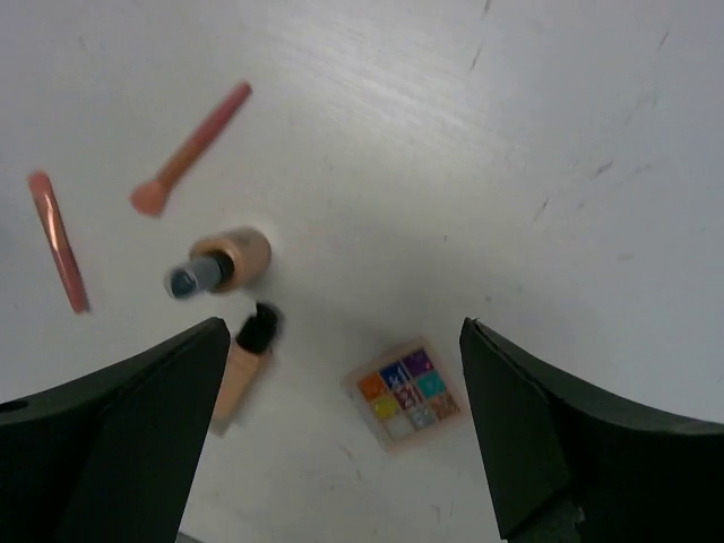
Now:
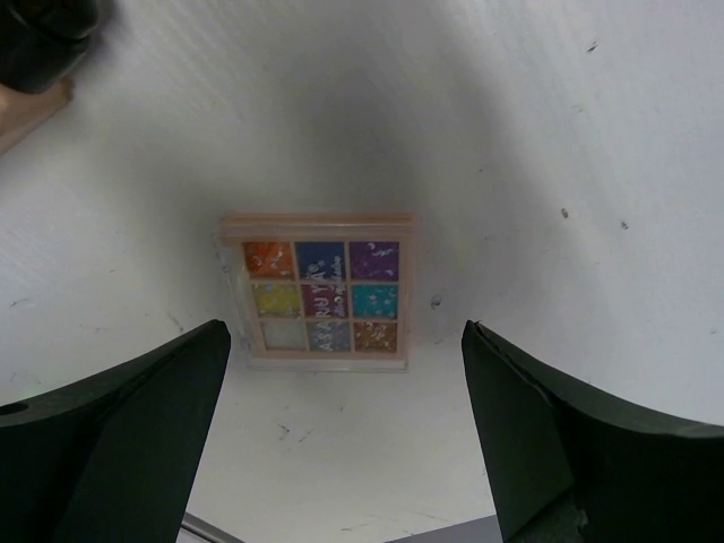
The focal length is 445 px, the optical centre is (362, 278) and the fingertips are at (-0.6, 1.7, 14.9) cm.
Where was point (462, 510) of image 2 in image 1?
out of view
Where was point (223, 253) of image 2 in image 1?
[349, 393]
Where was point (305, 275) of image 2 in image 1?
[391, 387]
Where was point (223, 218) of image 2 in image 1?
[344, 376]
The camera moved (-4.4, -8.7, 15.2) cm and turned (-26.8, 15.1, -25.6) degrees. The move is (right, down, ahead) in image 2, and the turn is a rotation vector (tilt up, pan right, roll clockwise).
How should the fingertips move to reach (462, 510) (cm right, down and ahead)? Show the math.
Same point in image 1: out of view, so can't triangulate
Depth ≈ 29.4 cm
Right of the camera ≈ 6.7 cm
Down from the camera ≈ 15.5 cm
From the fingertips = (right, down, depth) − fingertips = (6.7, 15.5, 29.4) − (-0.6, 1.7, 14.9) = (7.3, 13.8, 14.5) cm
Between the fingers? no
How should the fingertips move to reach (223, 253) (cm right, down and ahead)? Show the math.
Same point in image 1: (349, 393)
Lens distortion: small
Corrected for the turn = (349, 393) rotated by (26.8, -15.1, 25.6) degrees = (226, 141)
Shift in y = 141 − 253 = -112 px
Pixels from centre = 141 − 278 = -137 px
Depth = (focal length × move down − pixels from centre × move ahead) / shift = (445 × (-8.7) − (-137) × 15.2) / (-112) = (-3871.5 − (-2082.4)) / (-112) = -1789.1 / (-112) = 16.0 cm
Right of the camera = (x − centre x) × depth / focal length = (223 − 362) × 16.0 / 445 = -5.0 cm
Down from the camera = (y − centre y) × depth / focal length = (253 − 278) × 16.0 / 445 = -0.9 cm
From the fingertips = (right, down, depth) − fingertips = (-5.0, -0.9, 16.0) − (-0.6, 1.7, 14.9) = (-4.4, -2.6, 1.1) cm
Between the fingers? no
